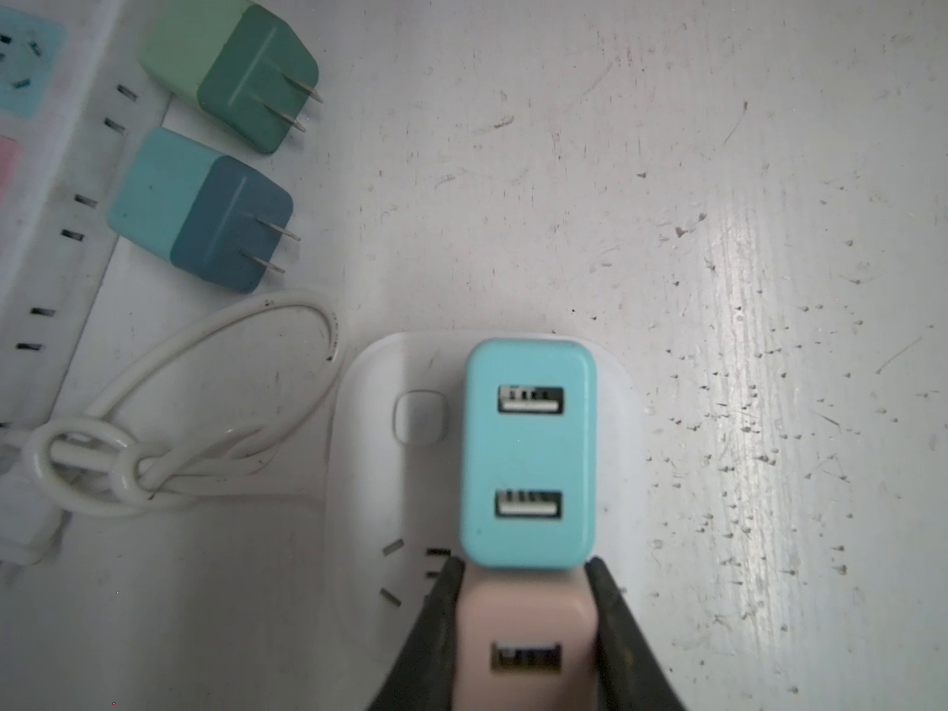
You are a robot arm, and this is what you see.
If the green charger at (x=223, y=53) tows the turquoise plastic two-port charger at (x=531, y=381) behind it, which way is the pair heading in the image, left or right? Left
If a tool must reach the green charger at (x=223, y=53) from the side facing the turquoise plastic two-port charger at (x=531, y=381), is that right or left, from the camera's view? Right
